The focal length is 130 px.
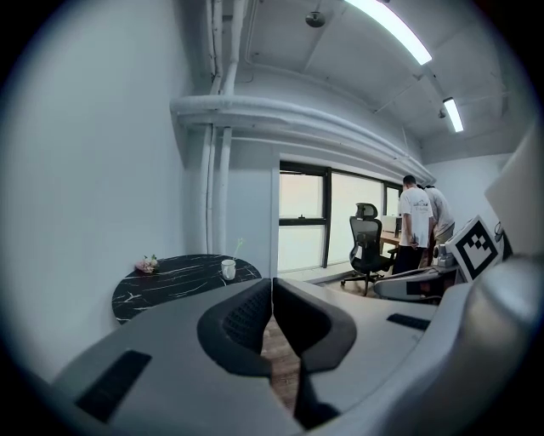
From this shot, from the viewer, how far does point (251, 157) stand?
4.979ft

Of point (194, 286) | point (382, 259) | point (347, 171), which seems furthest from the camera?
point (347, 171)

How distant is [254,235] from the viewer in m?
1.604

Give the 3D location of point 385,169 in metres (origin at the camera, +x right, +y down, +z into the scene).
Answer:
(2.406, -0.996, 2.108)

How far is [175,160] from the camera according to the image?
1101 mm

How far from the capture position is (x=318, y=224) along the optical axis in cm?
209.6

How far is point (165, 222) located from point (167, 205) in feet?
0.545

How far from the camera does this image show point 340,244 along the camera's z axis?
7.412 feet

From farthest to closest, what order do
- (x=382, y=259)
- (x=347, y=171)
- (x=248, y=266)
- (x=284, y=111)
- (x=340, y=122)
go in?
(x=347, y=171) → (x=382, y=259) → (x=340, y=122) → (x=284, y=111) → (x=248, y=266)

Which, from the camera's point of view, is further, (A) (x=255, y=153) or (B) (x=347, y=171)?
(B) (x=347, y=171)

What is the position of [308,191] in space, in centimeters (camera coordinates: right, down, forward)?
(62.4, -43.1, 207.7)

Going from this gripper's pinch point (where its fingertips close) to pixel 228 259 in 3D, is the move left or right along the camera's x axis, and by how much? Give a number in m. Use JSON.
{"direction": "left", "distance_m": 0.346}

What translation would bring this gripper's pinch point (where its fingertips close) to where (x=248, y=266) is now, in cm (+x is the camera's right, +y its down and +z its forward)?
(-16.6, 28.7, 74.2)

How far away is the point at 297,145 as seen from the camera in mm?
1627

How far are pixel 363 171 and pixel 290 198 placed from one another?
1.560 metres

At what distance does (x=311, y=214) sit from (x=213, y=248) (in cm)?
158.6

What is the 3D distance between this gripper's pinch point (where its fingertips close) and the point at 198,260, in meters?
1.011

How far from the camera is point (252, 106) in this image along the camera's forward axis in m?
0.944

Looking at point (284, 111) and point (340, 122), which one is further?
point (340, 122)

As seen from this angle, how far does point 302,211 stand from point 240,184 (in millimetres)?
1094

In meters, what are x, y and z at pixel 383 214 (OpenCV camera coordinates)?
(2.662, -0.067, 2.491)

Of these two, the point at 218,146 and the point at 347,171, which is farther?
the point at 347,171

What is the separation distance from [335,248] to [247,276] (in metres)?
2.038

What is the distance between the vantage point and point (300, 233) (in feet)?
6.798

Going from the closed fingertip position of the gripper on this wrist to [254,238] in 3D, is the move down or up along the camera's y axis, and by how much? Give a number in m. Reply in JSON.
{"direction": "down", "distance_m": 0.213}

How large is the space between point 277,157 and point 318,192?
968 millimetres

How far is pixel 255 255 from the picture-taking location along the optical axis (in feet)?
5.337
